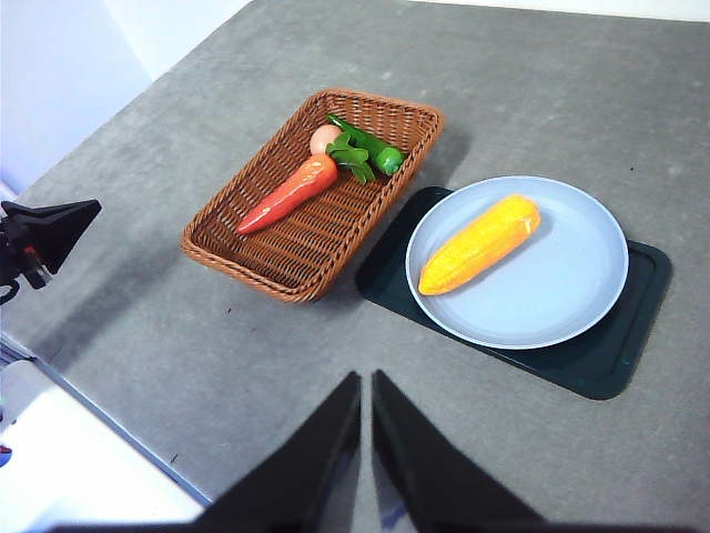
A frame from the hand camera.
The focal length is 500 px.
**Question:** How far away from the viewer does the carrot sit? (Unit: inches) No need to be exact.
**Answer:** about 22 inches

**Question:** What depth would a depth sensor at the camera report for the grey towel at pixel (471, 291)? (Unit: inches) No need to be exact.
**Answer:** I can't answer that: there isn't a grey towel in the photo.

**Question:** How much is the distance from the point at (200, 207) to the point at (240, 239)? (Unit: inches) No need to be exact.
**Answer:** about 5 inches

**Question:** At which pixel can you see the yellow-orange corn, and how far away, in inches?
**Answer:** (480, 242), 18 inches

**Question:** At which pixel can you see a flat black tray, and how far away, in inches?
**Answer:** (621, 365), 16 inches

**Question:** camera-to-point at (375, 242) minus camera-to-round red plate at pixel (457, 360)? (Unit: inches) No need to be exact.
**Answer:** I can't answer that: there isn't a round red plate in the photo.

